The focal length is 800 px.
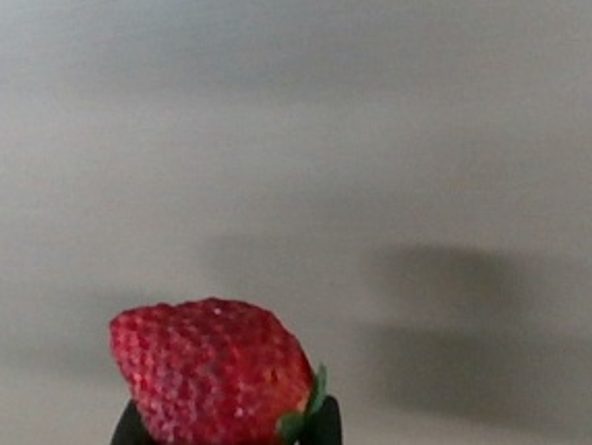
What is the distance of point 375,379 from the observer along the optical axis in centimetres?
20.2

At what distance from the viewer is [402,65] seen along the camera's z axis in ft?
0.576

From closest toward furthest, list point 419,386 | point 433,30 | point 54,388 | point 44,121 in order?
point 433,30, point 419,386, point 44,121, point 54,388

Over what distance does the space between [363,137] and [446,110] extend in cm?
2.1

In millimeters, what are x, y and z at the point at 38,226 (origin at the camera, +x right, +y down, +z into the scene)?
(-75, 1, 232)

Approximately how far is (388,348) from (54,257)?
101 mm

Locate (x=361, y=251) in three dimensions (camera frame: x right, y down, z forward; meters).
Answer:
(0.016, 0.007, 0.194)

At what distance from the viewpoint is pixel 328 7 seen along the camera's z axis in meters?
0.178

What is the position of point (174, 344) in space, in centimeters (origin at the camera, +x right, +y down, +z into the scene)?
(-2.2, 2.2, 14.7)

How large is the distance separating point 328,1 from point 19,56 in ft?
0.302

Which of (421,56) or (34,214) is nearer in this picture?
(421,56)

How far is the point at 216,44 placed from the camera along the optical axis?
0.192m

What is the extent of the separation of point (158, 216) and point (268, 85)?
4.9cm

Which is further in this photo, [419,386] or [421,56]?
[419,386]

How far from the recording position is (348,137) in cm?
18.6

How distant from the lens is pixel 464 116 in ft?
0.571

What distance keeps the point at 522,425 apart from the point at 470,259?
0.041 m

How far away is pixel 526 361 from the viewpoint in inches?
7.30

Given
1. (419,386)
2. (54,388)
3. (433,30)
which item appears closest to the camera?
(433,30)

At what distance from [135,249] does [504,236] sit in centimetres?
9.9

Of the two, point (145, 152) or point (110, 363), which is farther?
point (110, 363)

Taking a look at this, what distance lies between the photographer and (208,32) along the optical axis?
0.192 meters

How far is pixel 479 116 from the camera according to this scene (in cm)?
17.3
